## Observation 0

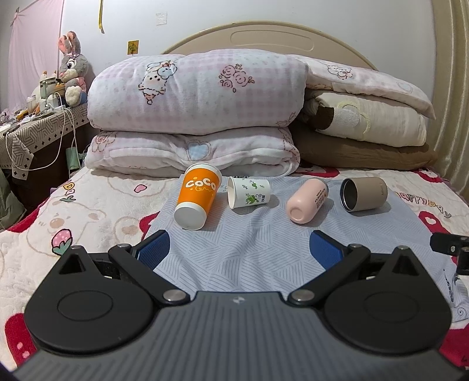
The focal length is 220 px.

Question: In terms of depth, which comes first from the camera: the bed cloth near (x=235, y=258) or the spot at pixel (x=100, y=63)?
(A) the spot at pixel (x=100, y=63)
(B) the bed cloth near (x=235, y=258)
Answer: B

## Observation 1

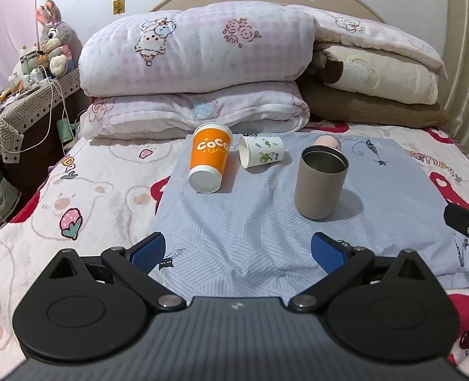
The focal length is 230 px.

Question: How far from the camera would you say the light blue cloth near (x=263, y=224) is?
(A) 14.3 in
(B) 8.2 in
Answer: A

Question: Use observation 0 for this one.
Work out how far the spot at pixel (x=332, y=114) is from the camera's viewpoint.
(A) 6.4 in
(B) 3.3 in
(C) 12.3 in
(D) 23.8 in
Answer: D

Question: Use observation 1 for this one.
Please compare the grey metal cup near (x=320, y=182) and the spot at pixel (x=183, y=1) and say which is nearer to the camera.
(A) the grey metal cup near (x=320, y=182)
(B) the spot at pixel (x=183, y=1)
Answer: A

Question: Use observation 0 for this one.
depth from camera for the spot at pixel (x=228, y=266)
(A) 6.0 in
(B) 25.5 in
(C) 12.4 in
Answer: C

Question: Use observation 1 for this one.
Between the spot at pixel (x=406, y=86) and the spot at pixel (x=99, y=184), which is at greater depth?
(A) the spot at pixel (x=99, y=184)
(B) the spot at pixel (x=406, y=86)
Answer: B

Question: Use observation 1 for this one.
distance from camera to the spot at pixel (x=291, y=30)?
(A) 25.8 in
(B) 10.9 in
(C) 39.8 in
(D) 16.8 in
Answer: D

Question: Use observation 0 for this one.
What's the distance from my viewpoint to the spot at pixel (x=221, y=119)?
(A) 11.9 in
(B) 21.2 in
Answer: B

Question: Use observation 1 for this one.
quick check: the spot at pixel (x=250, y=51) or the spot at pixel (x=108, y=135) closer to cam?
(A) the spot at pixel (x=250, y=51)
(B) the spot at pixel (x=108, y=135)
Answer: A

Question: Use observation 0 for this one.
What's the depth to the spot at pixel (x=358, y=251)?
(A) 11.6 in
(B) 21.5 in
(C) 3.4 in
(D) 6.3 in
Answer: C

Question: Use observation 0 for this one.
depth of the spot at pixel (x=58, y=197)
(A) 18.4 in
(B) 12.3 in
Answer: A

